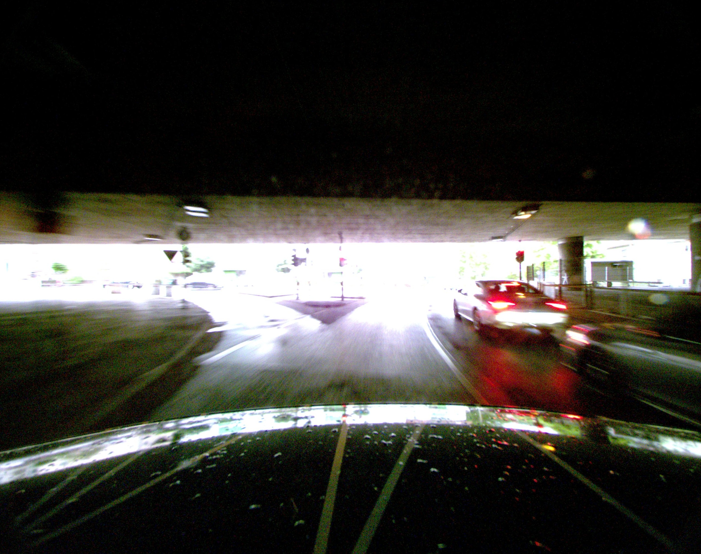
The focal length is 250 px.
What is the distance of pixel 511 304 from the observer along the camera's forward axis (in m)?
5.70

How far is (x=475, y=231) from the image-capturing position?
16105 millimetres

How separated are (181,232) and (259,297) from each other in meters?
7.59

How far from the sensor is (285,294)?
19517 millimetres

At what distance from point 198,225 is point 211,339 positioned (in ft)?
25.3

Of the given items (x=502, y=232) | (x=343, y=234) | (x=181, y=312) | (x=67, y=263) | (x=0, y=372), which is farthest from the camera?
(x=67, y=263)

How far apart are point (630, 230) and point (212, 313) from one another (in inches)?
1103

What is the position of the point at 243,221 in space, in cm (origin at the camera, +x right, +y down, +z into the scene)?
(-513, -275, 1163)

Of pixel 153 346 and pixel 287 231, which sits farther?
pixel 287 231

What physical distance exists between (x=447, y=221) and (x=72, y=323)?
16109 mm

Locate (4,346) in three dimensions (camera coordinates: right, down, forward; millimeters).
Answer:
(-8302, 1584, 5886)

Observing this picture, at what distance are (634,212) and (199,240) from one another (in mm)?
24504

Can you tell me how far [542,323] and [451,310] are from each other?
19.1 feet

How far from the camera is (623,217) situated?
1333cm

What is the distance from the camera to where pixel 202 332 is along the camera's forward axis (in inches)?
303

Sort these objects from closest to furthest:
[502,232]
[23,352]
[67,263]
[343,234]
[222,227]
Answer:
[23,352]
[222,227]
[343,234]
[502,232]
[67,263]

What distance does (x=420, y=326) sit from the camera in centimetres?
800

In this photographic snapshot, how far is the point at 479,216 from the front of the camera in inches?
473

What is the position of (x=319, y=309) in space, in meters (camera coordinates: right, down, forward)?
(-1.64, 1.51, 12.46)

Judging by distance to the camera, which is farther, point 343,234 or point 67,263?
point 67,263

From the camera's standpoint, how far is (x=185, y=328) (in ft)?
25.9

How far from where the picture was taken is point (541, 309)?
18.2 feet

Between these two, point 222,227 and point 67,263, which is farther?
point 67,263
